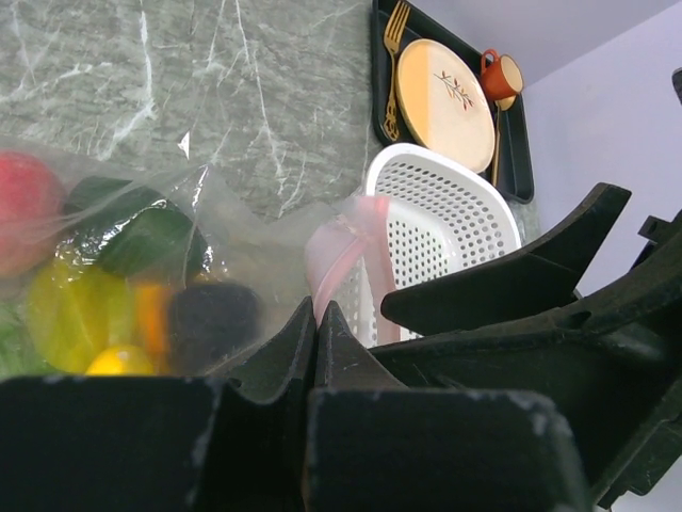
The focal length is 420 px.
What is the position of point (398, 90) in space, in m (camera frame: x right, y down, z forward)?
(0.076, -0.220, 0.542)

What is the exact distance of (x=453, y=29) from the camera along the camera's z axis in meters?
0.656

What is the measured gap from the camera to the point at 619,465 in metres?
0.105

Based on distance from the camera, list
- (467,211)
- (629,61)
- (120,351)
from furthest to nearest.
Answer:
(629,61) → (467,211) → (120,351)

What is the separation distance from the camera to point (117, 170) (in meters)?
0.327

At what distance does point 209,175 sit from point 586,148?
2.111 ft

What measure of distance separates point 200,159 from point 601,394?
13.66 inches

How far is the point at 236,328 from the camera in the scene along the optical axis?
1.112 ft

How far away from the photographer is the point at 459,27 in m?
0.654

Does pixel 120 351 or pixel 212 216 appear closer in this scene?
pixel 120 351

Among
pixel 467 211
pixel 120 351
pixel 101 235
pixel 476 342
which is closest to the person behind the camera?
pixel 476 342

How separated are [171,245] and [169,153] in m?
0.090

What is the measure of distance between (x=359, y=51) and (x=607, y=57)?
0.454 meters

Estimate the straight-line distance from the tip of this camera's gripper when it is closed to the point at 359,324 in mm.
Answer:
184

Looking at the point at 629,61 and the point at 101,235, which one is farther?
the point at 629,61

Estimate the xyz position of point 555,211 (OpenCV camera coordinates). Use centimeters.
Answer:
(38.7, -8.4, 74.2)

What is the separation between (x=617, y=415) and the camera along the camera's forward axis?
110mm

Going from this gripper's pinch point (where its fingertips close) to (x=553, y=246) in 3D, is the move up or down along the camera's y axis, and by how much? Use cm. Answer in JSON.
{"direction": "up", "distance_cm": 2.3}

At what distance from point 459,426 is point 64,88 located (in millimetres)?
388

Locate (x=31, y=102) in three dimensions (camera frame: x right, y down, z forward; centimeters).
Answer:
(-22.5, -11.4, 30.1)

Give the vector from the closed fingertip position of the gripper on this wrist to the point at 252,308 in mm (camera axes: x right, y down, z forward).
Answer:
(-69, 25, 210)

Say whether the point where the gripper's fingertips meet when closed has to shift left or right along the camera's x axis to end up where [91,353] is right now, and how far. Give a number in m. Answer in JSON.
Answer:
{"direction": "left", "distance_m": 0.142}

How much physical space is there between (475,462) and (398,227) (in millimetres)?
472

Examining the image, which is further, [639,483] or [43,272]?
[43,272]

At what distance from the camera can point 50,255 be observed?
0.265 m

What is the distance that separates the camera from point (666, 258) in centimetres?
10.2

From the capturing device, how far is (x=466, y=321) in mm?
201
